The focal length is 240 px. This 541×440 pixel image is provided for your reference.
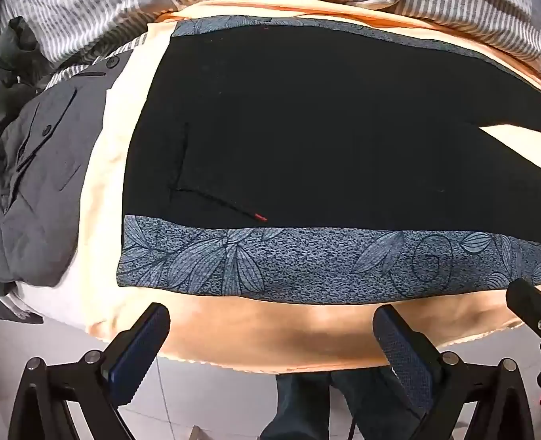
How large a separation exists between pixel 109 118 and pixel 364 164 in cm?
30.5

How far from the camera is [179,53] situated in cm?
25.4

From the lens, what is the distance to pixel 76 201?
230 mm

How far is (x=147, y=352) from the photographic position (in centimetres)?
7.9

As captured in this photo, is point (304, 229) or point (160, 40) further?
point (160, 40)

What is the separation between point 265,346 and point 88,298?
20.1 cm

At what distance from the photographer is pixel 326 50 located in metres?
0.24

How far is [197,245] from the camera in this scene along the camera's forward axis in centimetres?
20.0

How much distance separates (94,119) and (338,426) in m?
1.14

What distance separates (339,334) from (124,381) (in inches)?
6.89

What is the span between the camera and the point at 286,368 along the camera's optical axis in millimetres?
191

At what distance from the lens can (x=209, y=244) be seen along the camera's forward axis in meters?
0.20

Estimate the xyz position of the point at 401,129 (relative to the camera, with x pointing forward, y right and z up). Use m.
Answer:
(0.221, 0.140, 0.099)

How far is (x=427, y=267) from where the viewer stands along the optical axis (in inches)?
7.59

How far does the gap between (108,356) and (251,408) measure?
0.92 m

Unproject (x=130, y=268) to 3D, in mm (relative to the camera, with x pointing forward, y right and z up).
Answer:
(198, -131, -45)

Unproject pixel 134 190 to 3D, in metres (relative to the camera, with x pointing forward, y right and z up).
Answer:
(0.212, -0.133, 0.030)

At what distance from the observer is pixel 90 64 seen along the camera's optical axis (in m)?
0.27

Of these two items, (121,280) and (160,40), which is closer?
(121,280)

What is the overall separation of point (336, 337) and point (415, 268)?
9.6 centimetres
